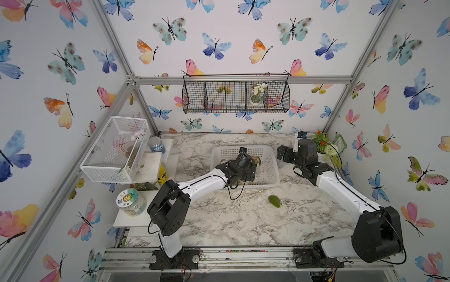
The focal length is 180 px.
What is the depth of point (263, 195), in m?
0.941
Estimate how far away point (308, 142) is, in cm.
66.6
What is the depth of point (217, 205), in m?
0.910
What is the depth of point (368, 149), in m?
0.875
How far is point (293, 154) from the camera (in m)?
0.761
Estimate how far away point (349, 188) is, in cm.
51.6
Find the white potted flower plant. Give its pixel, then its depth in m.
(324, 148), 0.962 m
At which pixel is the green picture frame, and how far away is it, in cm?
(340, 142), 110.4 cm
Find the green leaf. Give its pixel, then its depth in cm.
(275, 201), 91.1 cm
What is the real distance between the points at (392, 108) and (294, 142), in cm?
51.6
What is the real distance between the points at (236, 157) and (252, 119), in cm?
54.3
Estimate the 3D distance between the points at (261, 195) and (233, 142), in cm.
40.4
